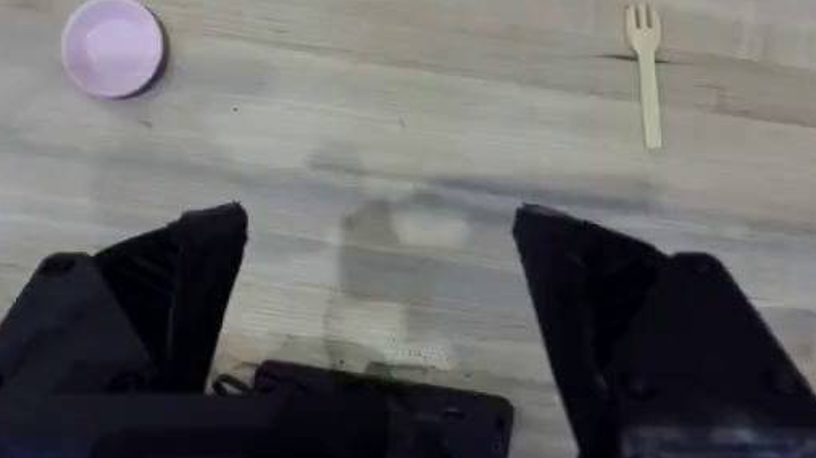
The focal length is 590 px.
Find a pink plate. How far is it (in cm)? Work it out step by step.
Position in the image: (115, 47)
Edges: (62, 46), (165, 46)
Span in the image = 165 − 62 = 103 px
Physical span ≈ 8.1 cm
Distance from the camera = focal length × physical span / span in the image = 590 × 8.1 / 103 = 46.4 cm
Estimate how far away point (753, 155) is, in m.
0.46
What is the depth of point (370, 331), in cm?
46.5
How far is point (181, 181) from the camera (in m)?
0.47
